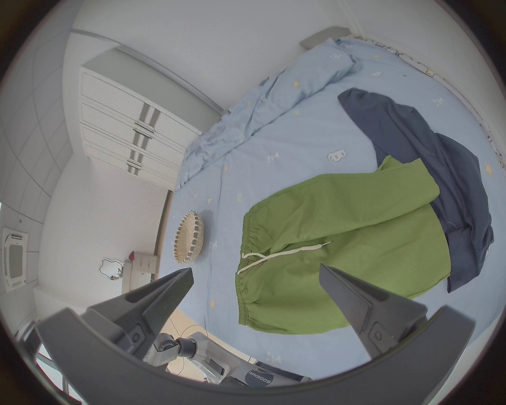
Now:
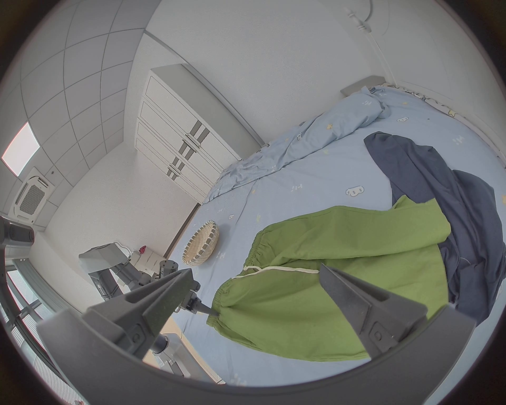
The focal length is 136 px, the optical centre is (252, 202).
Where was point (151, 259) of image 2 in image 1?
[143, 261]
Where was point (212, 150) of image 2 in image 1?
[168, 131]
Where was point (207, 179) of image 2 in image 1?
[171, 163]
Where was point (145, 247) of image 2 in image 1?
[134, 253]
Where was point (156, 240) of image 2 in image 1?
[141, 241]
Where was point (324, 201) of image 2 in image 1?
[307, 170]
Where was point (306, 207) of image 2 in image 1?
[288, 179]
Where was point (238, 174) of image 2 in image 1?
[204, 151]
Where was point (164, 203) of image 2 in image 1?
[135, 202]
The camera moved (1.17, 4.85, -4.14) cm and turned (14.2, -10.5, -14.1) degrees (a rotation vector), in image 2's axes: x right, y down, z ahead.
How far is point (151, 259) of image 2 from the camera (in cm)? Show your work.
Match in image 1: (143, 261)
Lens distortion: too large to triangulate
Estimated depth ≈ 238.7 cm
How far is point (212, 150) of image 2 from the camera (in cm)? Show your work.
Match in image 1: (168, 131)
Lens distortion: too large to triangulate
Estimated depth ≈ 152.1 cm
